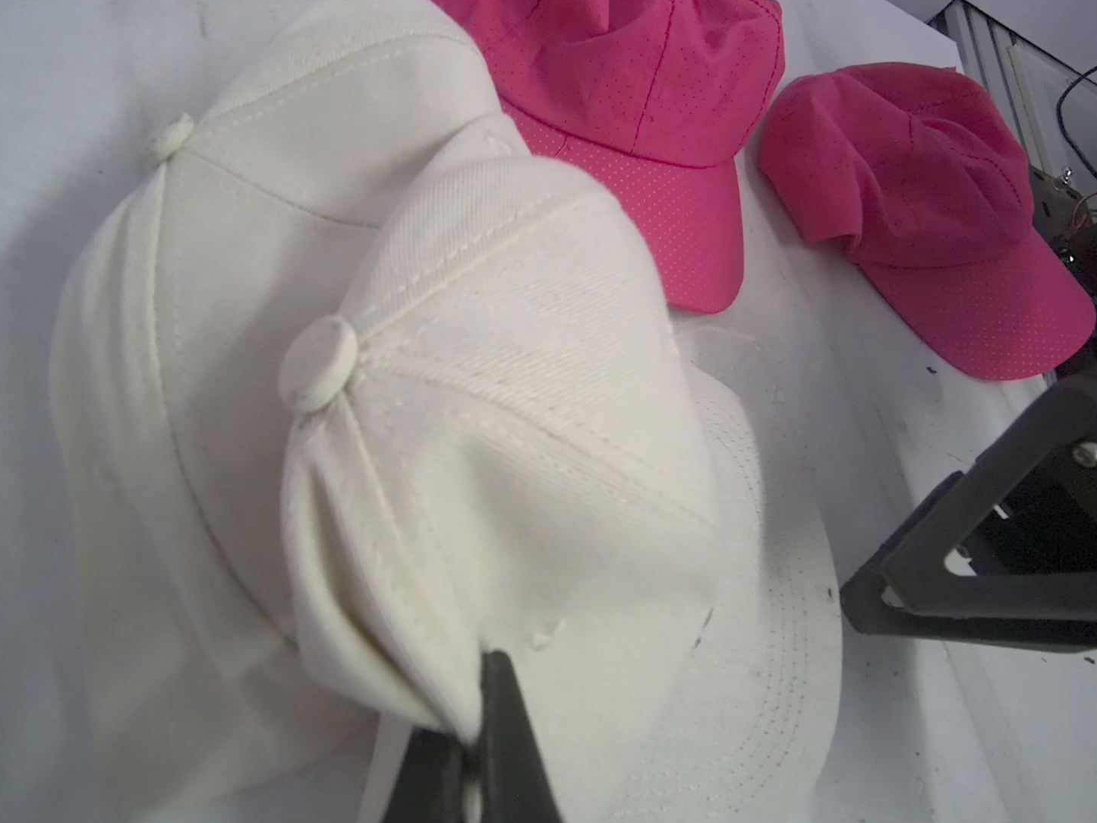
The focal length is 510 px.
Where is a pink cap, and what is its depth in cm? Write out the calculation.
Position in the image: (895, 163)
Edges: (837, 71), (1026, 376)
Apparent size = √((1026 - 837)² + (376 - 71)²) = 359 px
True size ≈ 20.5 cm
Distance = focal length · true size / apparent size = 510 · 20.5 / 359 = 29.1 cm
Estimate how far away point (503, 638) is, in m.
0.088
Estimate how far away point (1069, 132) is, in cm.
47.4
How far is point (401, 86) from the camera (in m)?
0.136
